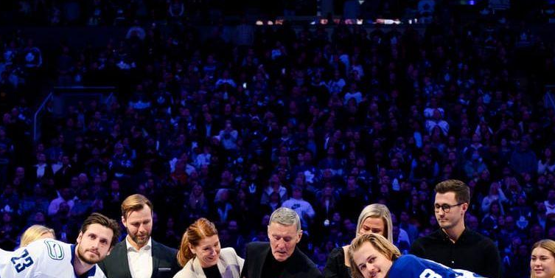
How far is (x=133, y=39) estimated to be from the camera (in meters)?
22.2

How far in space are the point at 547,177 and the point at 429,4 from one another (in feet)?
29.2

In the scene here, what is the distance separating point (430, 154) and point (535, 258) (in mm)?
10080

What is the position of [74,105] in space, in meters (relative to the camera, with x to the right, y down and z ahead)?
(-3.80, -0.64, 20.48)

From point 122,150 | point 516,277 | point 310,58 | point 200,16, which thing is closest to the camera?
point 516,277

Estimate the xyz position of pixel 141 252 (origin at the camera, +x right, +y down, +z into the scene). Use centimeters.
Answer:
(-89, 74, 715)

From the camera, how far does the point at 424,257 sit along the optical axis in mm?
7168

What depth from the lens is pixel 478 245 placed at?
705 cm

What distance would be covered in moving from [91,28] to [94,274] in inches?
726

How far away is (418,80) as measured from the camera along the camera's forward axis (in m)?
20.3

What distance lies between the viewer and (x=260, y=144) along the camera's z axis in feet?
58.5

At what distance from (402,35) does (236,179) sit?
6.76 meters

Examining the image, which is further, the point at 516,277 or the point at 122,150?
the point at 122,150

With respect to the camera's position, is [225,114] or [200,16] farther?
[200,16]

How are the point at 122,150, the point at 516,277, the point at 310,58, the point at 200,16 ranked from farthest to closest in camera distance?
the point at 200,16
the point at 310,58
the point at 122,150
the point at 516,277

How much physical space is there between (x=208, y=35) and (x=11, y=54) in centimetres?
422

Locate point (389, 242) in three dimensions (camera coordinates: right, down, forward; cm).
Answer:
(60, 56, 593)

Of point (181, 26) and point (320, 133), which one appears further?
point (181, 26)

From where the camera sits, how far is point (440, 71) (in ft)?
67.5

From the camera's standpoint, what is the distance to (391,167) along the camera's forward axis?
1711cm

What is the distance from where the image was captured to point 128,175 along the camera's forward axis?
55.7 feet

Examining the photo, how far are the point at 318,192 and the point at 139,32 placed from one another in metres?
8.05

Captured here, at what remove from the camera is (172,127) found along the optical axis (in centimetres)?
1885
